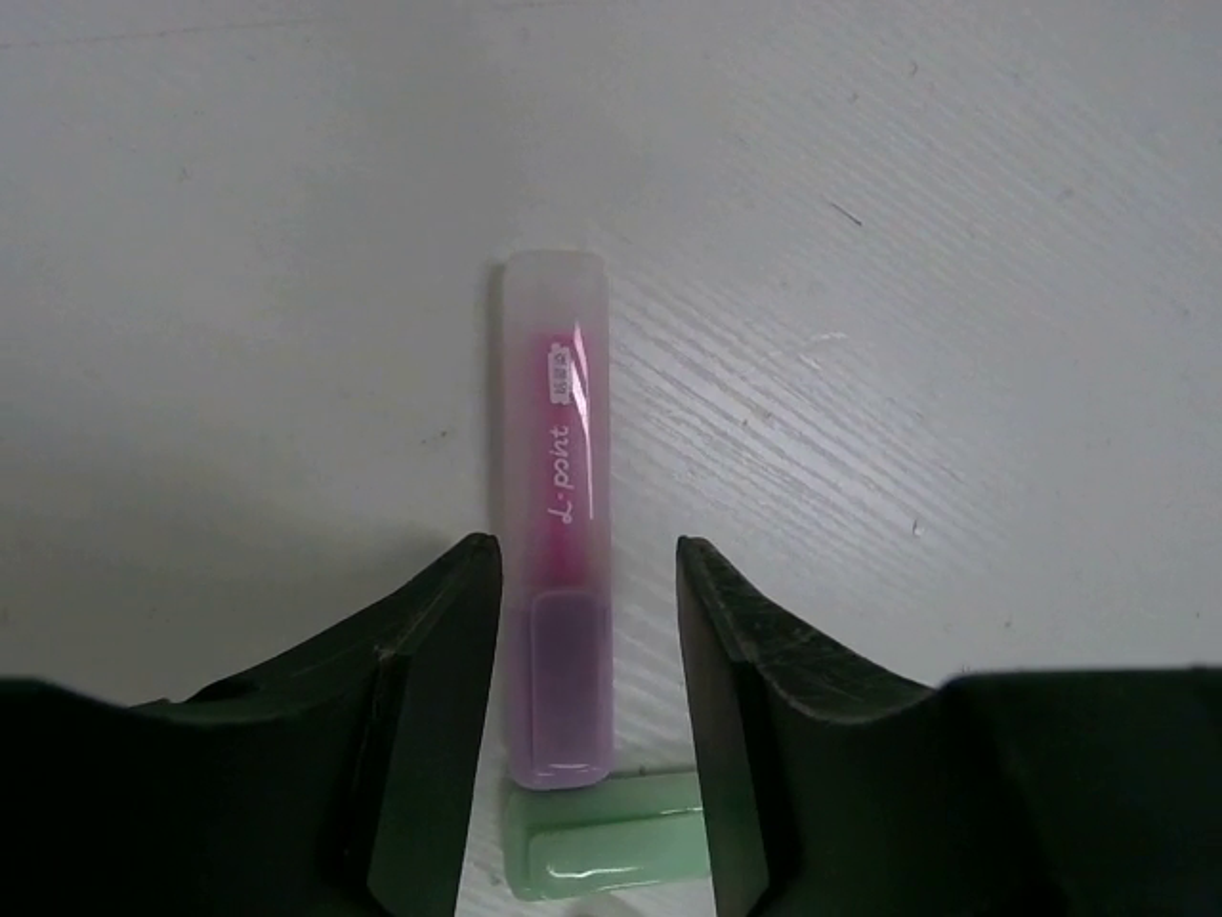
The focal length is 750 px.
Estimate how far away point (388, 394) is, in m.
0.167
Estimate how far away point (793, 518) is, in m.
0.189
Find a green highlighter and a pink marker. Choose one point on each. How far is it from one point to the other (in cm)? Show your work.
Green highlighter: pixel (625, 831), depth ≈ 16.4 cm
Pink marker: pixel (554, 323), depth ≈ 17.1 cm
Difference in the image plane ≈ 11.4 cm
Depth difference = 17.1 - 16.4 = 0.7 cm
Distance = sqrt(difference in the image plane^2 + depth difference^2) = sqrt(11.4^2 + 0.7^2) = 11.4 cm
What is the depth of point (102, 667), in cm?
15.4
